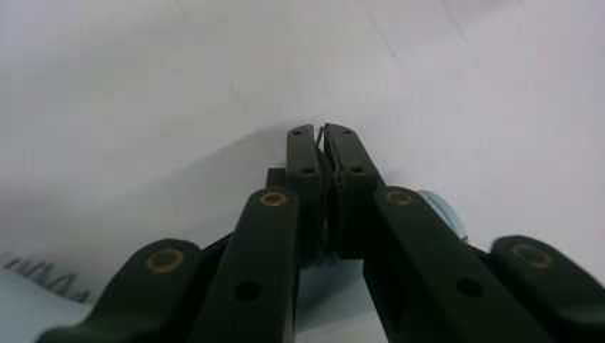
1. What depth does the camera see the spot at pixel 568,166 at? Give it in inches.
I'd say 5.0 in.
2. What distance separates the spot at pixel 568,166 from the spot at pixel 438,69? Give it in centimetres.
6.8 cm
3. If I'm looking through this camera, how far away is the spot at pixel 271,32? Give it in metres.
0.110 m from the camera.
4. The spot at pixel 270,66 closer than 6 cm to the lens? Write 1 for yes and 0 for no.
0
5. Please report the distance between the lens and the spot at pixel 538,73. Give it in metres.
Maybe 0.125 m.
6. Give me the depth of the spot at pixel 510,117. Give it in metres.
About 0.123 m.
